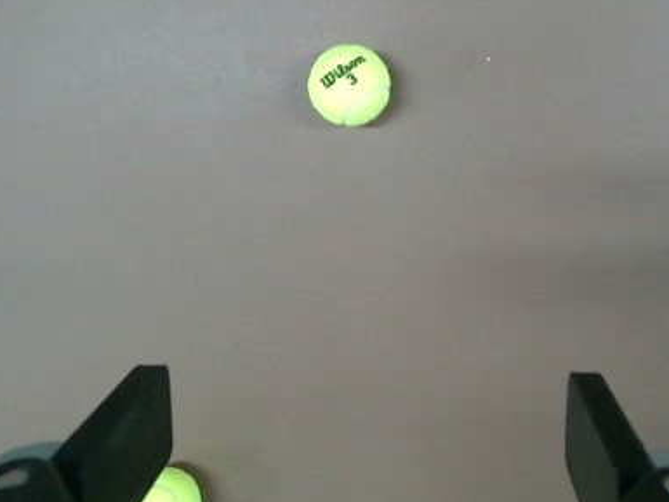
Input: If you want to line up with the tennis ball at pixel (x=350, y=79), is it a left or a right move?
Output: It's left for the tennis ball at pixel (x=350, y=79).
Input: Find the gripper-frame vertical offset from the pointing axis to the tennis ball at pixel (x=350, y=79).
Output: Approximately 9.0cm up.
Input: How much more must the gripper move forward for its fingers to be level with the tennis ball at pixel (x=350, y=79)?
Output: 38.7cm forward.
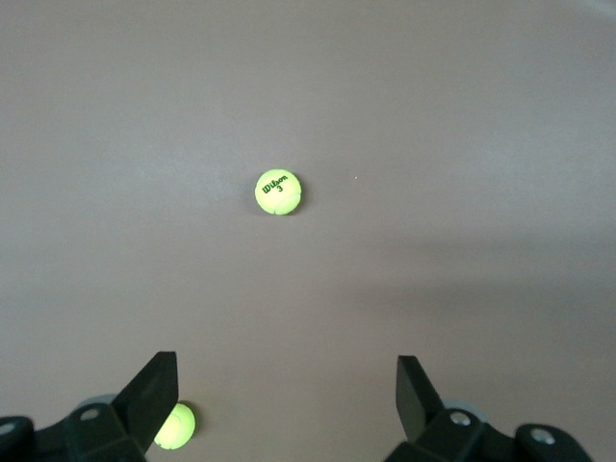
Input: If you want to line up with the tennis ball at pixel (x=279, y=188), is it a left or a right move?
Output: It's left for the tennis ball at pixel (x=279, y=188).
Input: Find the gripper-frame vertical offset from the pointing axis to the tennis ball at pixel (x=279, y=188).
Output: Approximately 9.7cm up.
Input: How much more must the gripper move forward for its fingers to be level with the tennis ball at pixel (x=279, y=188)?
Output: 38.2cm forward.
